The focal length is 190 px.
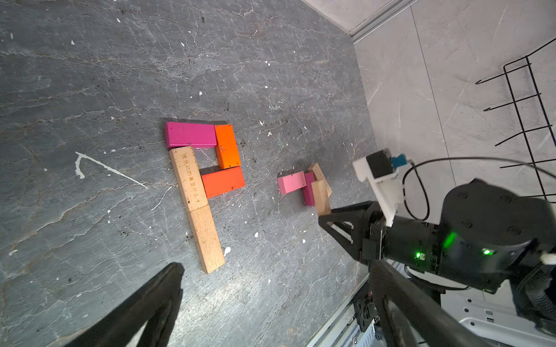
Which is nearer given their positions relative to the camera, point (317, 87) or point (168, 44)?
point (168, 44)

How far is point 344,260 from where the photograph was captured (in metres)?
0.447

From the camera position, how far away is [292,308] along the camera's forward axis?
32.7 cm

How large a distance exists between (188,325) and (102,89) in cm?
26.7

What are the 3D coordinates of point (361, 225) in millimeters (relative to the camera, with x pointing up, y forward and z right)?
(-75, 264, 115)

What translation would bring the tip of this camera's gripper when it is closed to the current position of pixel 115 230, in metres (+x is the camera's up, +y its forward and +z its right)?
(-0.012, 0.103, -0.166)

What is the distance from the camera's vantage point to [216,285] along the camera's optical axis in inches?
9.99

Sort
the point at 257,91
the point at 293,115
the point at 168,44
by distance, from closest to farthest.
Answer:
the point at 168,44 → the point at 257,91 → the point at 293,115

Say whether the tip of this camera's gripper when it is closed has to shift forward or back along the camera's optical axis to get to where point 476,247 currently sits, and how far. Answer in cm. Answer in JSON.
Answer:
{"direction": "forward", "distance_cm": 7.2}

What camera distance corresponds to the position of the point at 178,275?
0.093 meters

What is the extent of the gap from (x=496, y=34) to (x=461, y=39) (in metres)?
0.069

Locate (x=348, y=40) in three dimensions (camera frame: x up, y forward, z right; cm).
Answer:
(42.5, 70.3, 25.8)

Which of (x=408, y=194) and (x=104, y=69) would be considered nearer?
(x=104, y=69)

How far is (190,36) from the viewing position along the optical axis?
0.291m

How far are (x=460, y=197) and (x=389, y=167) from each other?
75 millimetres

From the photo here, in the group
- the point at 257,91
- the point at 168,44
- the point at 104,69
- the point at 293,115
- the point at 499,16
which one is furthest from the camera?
the point at 499,16

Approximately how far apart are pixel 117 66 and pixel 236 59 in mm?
176

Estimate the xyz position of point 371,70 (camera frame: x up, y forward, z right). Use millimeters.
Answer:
(340, 742, 361)

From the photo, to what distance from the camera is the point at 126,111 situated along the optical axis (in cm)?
22.2

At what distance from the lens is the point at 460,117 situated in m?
0.583

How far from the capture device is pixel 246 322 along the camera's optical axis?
0.271m

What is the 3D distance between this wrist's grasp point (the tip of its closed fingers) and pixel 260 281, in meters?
0.233

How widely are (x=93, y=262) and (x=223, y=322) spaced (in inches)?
6.38

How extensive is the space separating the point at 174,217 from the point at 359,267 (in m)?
0.451

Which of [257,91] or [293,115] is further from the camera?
[293,115]

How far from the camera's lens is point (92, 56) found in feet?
0.690

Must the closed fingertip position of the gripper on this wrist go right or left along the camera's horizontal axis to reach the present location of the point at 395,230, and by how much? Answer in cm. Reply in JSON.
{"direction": "right", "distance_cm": 15.5}
